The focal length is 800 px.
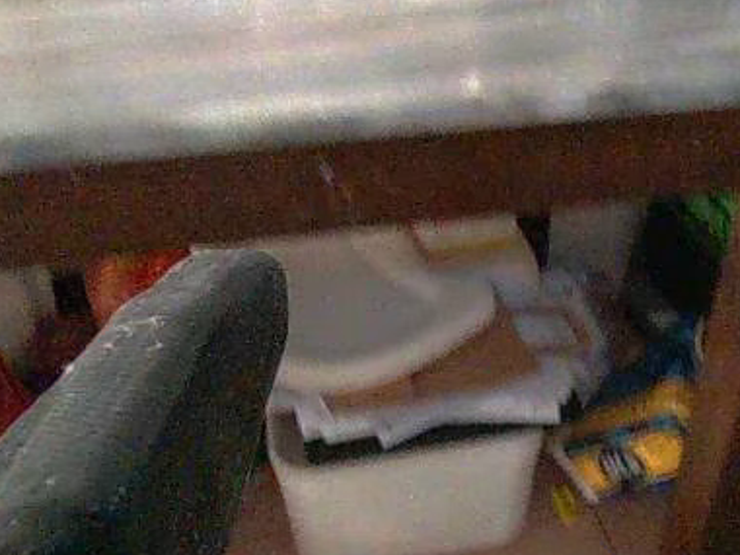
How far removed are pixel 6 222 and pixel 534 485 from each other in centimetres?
78.1

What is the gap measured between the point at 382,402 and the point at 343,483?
10.9 cm

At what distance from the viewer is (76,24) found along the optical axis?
0.52 meters

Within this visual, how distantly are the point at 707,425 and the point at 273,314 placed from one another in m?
0.64

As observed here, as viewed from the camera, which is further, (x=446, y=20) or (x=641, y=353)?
(x=641, y=353)

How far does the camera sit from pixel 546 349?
2.974 feet

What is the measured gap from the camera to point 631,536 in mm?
970

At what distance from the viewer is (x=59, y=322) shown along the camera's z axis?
100.0cm

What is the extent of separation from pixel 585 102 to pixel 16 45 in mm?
336

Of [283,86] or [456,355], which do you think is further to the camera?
[456,355]

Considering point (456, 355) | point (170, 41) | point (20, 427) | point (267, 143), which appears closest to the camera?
point (20, 427)

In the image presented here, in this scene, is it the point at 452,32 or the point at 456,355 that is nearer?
the point at 452,32

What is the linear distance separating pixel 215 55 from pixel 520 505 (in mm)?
682

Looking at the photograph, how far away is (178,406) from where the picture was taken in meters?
0.07

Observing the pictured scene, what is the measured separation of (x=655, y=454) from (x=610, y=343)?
155mm

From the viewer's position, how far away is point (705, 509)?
2.281ft

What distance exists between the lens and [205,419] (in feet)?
0.25

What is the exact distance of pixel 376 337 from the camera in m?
0.88

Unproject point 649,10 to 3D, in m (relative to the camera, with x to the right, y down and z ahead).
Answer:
(0.193, -0.185, 0.523)

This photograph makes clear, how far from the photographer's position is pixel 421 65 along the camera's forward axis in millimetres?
444

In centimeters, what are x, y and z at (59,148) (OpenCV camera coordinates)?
(-14.8, -6.3, 40.1)

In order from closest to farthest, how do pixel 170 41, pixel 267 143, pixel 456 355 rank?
pixel 267 143 → pixel 170 41 → pixel 456 355

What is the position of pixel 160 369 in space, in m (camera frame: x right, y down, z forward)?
(-0.018, 0.008, 0.072)
